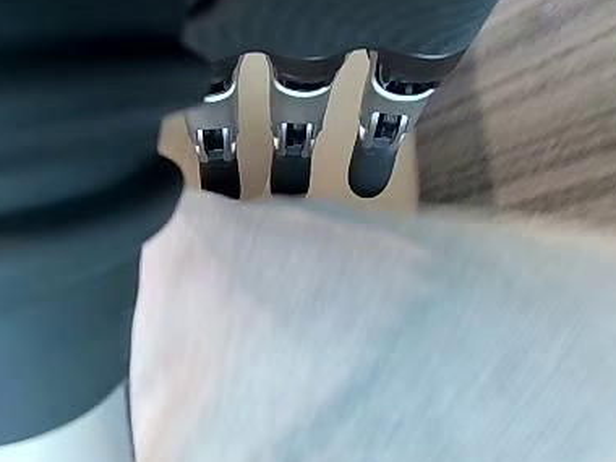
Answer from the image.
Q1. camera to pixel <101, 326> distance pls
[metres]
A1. The camera is 0.065 m from pixel <101, 326>.

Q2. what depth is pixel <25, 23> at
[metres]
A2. It's about 0.046 m away.

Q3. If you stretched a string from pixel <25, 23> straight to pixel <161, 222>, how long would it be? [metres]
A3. Looks like 0.028 m.

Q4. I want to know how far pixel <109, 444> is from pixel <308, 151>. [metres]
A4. Roughly 0.108 m.

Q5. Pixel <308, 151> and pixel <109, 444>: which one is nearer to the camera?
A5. Pixel <109, 444> is nearer.

